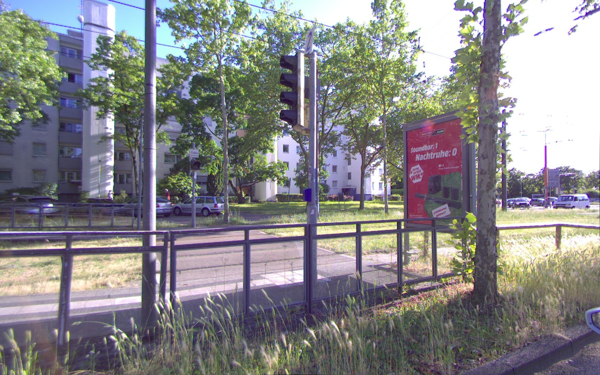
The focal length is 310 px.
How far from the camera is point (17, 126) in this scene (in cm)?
2777

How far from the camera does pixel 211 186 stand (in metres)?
40.0

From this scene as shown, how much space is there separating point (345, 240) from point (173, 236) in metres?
5.61

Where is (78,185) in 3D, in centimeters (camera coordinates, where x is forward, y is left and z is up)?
(3521, 2557, 43)

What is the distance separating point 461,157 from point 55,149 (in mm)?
41981

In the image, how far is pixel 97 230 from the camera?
34.9ft

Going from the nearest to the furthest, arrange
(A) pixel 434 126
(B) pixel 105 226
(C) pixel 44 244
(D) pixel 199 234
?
(A) pixel 434 126, (C) pixel 44 244, (D) pixel 199 234, (B) pixel 105 226

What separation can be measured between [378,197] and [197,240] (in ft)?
148

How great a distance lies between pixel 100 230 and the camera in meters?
10.7

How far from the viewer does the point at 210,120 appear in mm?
44184

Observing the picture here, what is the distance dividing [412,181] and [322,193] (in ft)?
143

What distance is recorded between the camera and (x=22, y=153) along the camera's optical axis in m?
32.6

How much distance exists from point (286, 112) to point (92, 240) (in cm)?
783

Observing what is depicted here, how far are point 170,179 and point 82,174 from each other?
28.1 feet

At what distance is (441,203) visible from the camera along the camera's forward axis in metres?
5.29

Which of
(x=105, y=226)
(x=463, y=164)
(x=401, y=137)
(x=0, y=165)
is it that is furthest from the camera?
(x=0, y=165)

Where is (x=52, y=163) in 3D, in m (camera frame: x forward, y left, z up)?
(33.98, 27.64, 2.77)

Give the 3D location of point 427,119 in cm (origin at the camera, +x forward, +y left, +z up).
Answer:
(551, -225, 120)

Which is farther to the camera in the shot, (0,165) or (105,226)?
(0,165)

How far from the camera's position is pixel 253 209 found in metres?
26.0

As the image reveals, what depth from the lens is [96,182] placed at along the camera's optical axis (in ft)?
108

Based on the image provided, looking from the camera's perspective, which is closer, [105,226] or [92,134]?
[105,226]

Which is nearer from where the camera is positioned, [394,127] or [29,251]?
[29,251]
